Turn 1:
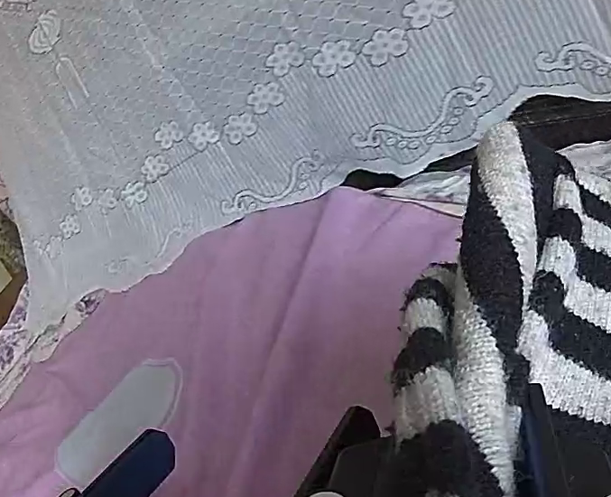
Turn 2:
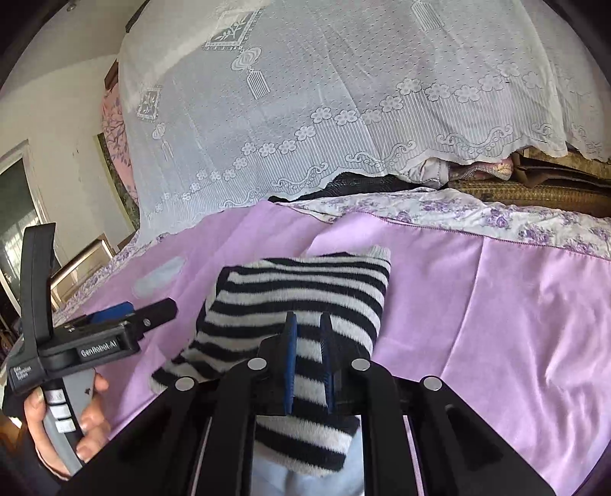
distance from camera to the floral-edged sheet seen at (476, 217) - 287 mm
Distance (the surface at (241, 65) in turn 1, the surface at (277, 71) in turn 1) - 48 mm
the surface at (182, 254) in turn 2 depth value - 544 mm
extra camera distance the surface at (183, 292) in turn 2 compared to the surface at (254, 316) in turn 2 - 135 mm
